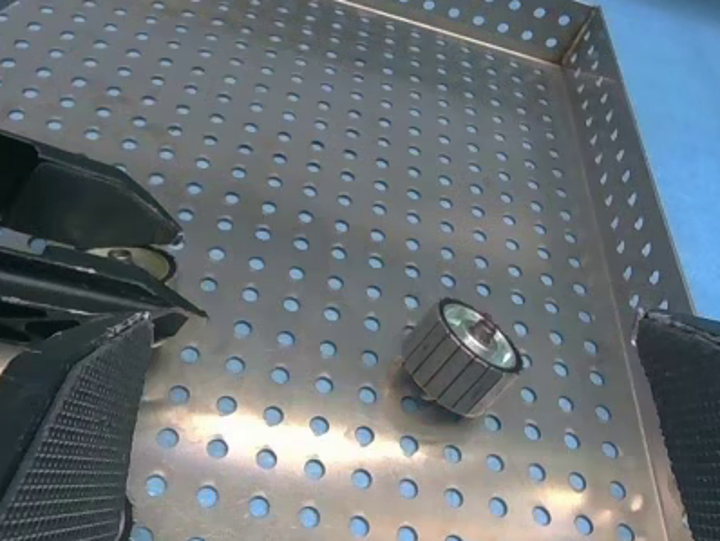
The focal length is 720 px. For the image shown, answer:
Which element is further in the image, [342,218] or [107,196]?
[342,218]

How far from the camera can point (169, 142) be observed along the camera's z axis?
291mm

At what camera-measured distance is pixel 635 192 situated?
0.330 m

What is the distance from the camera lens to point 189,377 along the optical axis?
0.739 ft

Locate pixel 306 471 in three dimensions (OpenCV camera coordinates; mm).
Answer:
(-17, 62, 220)

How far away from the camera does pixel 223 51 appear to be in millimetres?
346

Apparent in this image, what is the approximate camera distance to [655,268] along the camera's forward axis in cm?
30.3

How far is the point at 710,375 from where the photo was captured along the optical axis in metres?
0.088

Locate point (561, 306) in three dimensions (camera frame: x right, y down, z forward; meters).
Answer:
(0.083, 0.015, 0.304)

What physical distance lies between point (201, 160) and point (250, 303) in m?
0.076

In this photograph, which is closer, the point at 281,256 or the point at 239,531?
the point at 239,531

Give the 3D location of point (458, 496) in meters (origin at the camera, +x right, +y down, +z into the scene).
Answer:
(0.031, 0.072, 0.232)

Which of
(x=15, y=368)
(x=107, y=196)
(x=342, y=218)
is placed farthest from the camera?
(x=342, y=218)

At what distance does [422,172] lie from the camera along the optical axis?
1.089 feet

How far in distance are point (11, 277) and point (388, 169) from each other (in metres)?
0.201

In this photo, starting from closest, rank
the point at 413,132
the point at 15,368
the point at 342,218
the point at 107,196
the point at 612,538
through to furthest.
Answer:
the point at 15,368
the point at 107,196
the point at 612,538
the point at 342,218
the point at 413,132

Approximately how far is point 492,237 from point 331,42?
14.7 cm

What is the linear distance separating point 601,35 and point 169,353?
304 mm

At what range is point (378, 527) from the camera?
21.6 centimetres

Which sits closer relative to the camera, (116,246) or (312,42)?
(116,246)

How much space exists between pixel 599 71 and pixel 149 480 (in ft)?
1.036

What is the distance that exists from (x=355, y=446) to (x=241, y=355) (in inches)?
1.87

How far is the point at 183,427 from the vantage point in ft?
0.701
